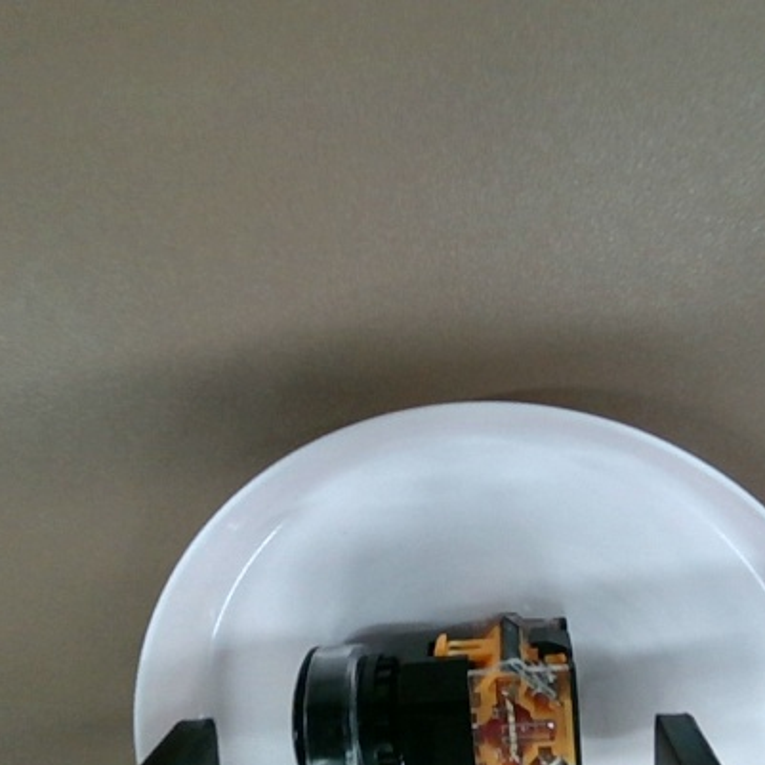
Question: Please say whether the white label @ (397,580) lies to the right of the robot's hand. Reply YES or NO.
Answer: I can't tell, because I don't see any white label.

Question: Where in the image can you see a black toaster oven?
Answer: This photo doesn't show any black toaster oven.

